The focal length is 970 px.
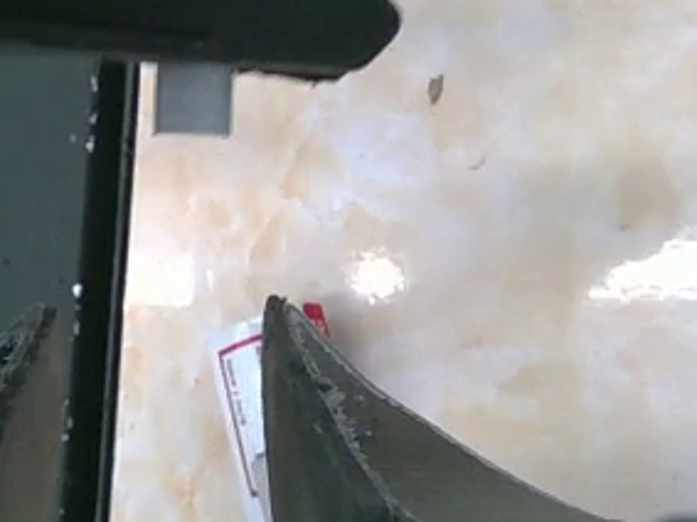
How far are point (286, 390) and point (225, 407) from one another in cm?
19.5

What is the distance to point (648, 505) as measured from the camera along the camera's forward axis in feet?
0.806

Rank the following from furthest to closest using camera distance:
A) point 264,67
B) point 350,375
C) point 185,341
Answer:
point 185,341, point 264,67, point 350,375

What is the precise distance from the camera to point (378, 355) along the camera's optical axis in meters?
0.282

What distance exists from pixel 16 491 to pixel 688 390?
188mm

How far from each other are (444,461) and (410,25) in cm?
21.7

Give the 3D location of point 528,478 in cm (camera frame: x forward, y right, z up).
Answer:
(25.9, 4.4, -5.5)

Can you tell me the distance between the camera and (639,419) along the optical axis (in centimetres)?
24.9

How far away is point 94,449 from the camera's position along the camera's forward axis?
0.328m

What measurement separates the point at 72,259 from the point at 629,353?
19.0 cm

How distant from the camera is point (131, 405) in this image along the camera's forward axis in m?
0.321

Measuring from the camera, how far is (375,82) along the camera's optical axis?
0.294 metres

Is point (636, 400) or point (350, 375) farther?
point (636, 400)

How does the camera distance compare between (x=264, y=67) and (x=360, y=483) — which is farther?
(x=264, y=67)

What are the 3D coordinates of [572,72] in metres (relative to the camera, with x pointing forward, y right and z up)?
(0.266, 0.058, 0.050)

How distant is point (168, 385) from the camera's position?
1.034ft

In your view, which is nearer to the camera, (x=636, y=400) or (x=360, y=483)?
(x=360, y=483)

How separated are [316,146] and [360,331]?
0.059 metres

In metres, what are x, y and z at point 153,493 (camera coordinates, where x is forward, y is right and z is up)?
(0.312, -0.064, -0.075)

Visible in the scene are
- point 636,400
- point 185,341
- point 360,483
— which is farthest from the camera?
point 185,341

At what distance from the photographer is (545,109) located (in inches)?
10.58

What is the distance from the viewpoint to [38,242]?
34.8 cm

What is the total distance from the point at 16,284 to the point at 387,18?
236 mm
